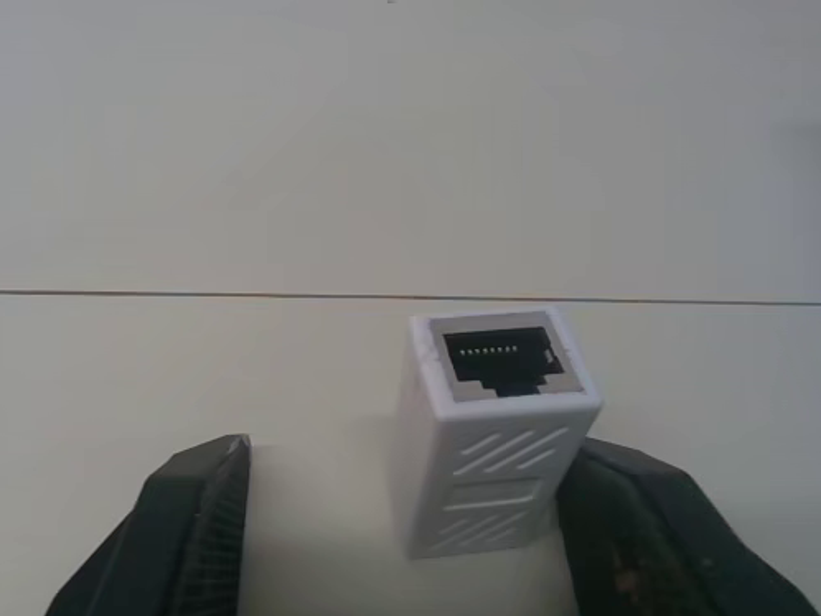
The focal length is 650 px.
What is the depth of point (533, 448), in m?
0.081
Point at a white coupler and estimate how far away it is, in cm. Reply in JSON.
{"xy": [498, 432], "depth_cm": 7.7}
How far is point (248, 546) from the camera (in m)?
0.095
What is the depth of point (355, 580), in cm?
9.4
